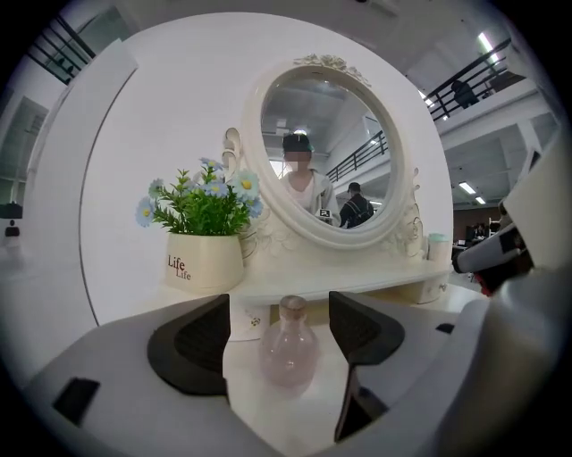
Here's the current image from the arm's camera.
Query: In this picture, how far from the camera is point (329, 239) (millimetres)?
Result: ~299 millimetres.
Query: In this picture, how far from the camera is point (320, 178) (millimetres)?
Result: ~331 millimetres.
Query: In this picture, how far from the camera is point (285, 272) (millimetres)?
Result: ~277 millimetres.
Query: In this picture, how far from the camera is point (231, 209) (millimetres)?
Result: ~164 millimetres.
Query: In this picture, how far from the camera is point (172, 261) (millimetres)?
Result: ~148 millimetres.
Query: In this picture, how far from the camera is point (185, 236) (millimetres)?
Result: ~148 millimetres.
